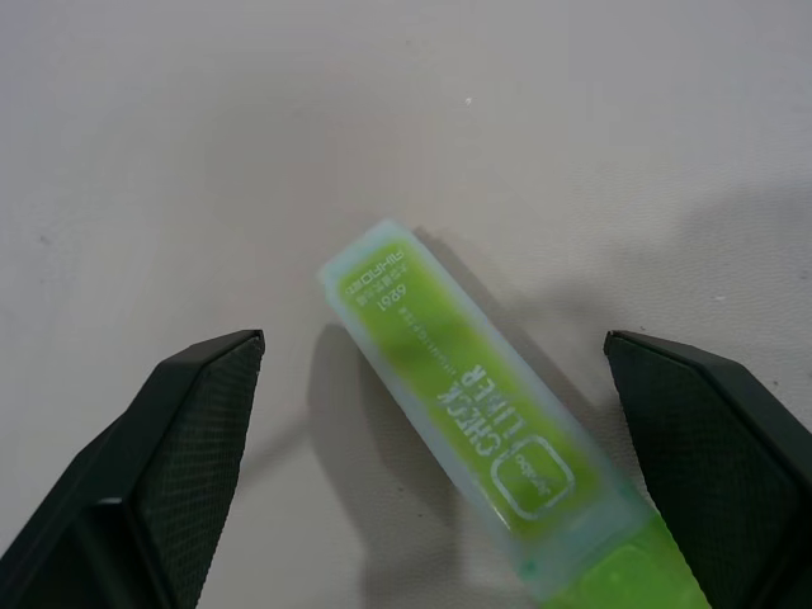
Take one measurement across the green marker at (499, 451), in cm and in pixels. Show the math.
Actual span ≈ 2.4 cm
Opposite edges: (457, 487), (558, 402)
Apparent span = sqrt((558 - 457)^2 + (487 - 402)^2) = 132 px
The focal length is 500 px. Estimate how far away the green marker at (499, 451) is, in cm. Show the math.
Distance = focal length * actual span / apparent span = 500 * 2.4 / 132 = 9.1 cm
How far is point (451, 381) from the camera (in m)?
0.10
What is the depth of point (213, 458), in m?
0.07
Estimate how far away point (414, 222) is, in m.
0.13
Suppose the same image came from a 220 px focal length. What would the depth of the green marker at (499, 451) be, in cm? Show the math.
Distance = focal length * actual span / apparent span = 220 * 2.4 / 132 = 4.0 cm
